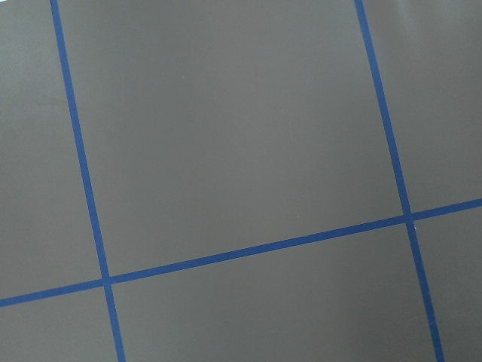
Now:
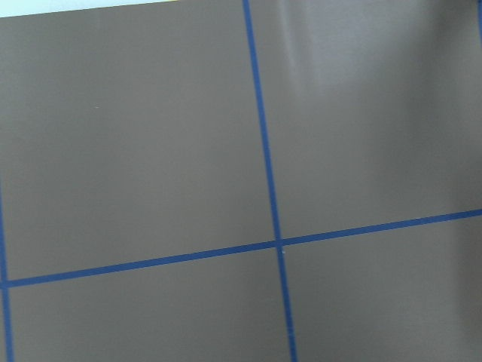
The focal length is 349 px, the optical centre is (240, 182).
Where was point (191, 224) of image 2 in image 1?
[304, 202]
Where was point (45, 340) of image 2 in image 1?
[155, 339]
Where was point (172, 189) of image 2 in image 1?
[278, 164]
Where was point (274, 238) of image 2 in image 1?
[402, 213]
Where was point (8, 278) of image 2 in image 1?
[110, 274]
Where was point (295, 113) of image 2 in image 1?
[416, 62]
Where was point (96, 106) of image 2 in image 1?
[185, 77]
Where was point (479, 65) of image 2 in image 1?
out of view
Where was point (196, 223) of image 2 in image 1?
[309, 201]
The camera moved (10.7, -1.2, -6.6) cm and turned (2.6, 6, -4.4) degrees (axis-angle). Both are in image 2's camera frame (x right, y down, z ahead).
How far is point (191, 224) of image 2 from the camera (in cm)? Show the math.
In image 1: (304, 202)
Lens distortion: small
With the camera's turn undone = (304, 202) rotated by (-2.6, -6, 4.4) degrees = (265, 221)
Shift in x = 265 - 191 = 74 px
Pixels from centre = 265 - 240 = 25 px
Depth = (focal length · move right - pixels from centre · move ahead) / shift = (349 · 10.7 - 25 · (-6.6)) / 74 = (3734.3 - (-165)) / 74 = 3899.3 / 74 = 52.7 cm
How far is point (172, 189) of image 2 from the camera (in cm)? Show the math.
In image 1: (278, 164)
Lens distortion: small
With the camera's turn undone = (278, 164) rotated by (-2.6, -6, 4.4) degrees = (242, 181)
Shift in x = 242 - 172 = 70 px
Pixels from centre = 242 - 240 = 2 px
Depth = (focal length · move right - pixels from centre · move ahead) / shift = (349 · 10.7 - 2 · (-6.6)) / 70 = (3734.3 - (-13.2)) / 70 = 3747.5 / 70 = 53.5 cm
